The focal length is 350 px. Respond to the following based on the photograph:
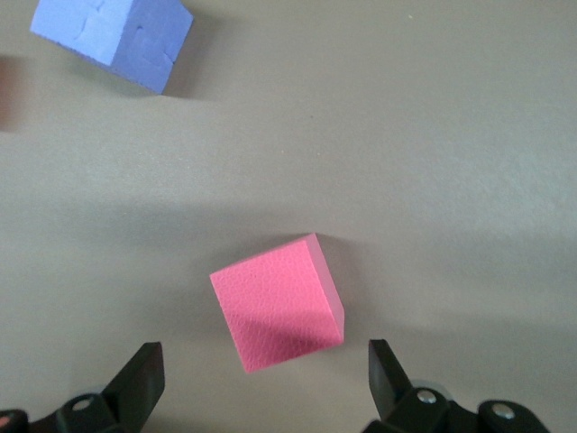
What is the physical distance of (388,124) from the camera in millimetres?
238

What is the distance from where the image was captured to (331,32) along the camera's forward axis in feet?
0.791

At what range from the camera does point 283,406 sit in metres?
0.255

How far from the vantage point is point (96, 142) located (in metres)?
0.269

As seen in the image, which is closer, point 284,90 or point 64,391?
point 284,90

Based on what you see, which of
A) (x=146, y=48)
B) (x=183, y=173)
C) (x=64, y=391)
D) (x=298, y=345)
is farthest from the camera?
(x=64, y=391)

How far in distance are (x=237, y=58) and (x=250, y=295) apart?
0.170 m

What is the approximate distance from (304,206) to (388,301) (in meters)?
0.089

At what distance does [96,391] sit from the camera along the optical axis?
0.269 m

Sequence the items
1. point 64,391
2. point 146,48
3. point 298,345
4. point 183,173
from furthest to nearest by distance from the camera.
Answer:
1. point 64,391
2. point 183,173
3. point 146,48
4. point 298,345

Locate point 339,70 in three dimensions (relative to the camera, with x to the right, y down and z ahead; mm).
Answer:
(34, -102, 241)

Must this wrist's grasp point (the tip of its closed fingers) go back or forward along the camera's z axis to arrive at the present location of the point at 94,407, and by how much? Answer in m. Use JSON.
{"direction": "back", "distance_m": 0.063}

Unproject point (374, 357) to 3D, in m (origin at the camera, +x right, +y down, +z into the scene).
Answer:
(0.033, 0.055, 0.137)

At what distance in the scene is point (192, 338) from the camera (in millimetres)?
264

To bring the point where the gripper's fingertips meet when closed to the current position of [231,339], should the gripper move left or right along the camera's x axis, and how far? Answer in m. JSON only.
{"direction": "left", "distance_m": 0.034}

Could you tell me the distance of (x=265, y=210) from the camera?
25.2 centimetres

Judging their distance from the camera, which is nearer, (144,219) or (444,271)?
(444,271)

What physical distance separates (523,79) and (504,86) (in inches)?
0.47

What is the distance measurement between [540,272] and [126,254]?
0.295 meters

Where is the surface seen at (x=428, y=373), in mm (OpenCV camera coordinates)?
(95, 108, 240)

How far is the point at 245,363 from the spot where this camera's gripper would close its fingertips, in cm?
3.8

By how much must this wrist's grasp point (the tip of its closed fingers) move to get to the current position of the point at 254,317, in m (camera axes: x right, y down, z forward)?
(-0.009, -0.005, 0.025)

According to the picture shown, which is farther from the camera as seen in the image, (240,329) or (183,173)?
(183,173)

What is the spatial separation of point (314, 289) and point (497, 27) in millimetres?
207

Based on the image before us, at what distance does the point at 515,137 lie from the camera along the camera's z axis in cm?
22.7

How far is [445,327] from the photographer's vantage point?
23.7 cm

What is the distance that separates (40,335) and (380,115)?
0.317 metres
